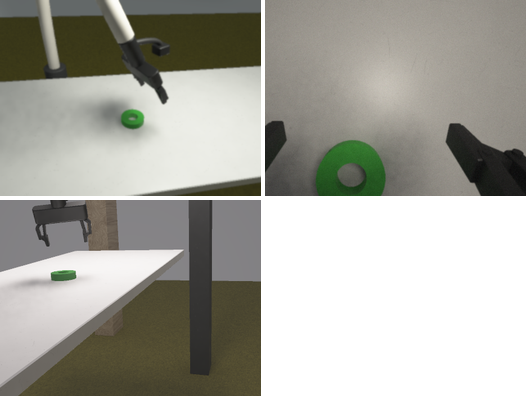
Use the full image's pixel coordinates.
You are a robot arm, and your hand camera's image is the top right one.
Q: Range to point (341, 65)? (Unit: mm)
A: 206
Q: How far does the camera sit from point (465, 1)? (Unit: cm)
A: 24.2
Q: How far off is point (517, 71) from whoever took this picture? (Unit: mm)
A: 254
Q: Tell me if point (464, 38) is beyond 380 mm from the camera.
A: No.
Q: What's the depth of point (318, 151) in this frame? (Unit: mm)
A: 197
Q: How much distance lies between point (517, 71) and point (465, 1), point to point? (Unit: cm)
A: 11.3
